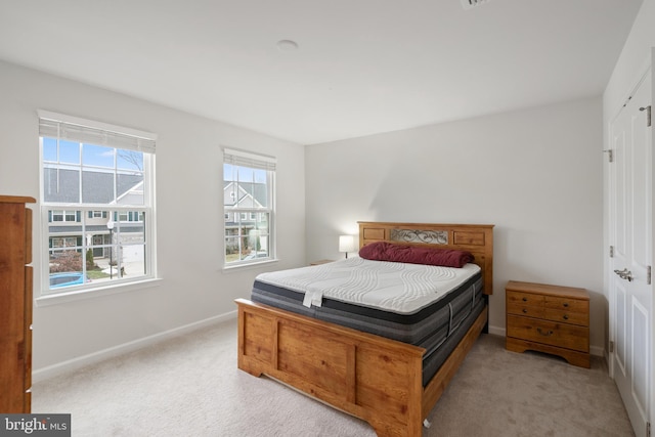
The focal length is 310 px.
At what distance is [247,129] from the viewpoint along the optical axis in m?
4.23

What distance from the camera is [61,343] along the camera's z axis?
262 centimetres

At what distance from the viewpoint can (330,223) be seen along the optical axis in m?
4.97

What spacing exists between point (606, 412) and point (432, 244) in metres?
2.13

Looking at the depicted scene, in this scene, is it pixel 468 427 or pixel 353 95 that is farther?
pixel 353 95

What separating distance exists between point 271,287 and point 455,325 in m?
1.52

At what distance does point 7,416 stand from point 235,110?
120 inches

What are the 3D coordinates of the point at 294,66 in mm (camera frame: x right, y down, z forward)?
(-263, -1204, 2438)

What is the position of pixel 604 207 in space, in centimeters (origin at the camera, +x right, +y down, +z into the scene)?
(263, -11, 294)

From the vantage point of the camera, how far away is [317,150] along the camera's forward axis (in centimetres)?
509

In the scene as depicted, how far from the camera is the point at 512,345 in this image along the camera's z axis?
120 inches

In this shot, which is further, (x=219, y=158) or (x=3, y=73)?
(x=219, y=158)

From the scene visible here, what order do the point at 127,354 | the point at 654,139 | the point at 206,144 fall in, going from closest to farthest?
the point at 654,139
the point at 127,354
the point at 206,144

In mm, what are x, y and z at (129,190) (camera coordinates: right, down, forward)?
(-2022, -282, 3152)

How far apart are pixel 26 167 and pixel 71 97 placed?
27.9 inches

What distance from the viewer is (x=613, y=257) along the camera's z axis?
2.52 m

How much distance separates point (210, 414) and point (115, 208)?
2126 millimetres

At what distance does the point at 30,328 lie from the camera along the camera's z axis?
3.65 ft

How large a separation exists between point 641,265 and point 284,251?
396 cm

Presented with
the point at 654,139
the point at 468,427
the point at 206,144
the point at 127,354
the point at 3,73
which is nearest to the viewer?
the point at 654,139

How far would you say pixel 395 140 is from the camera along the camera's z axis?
4.28 meters

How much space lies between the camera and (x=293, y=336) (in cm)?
236

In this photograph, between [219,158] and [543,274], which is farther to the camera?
[219,158]
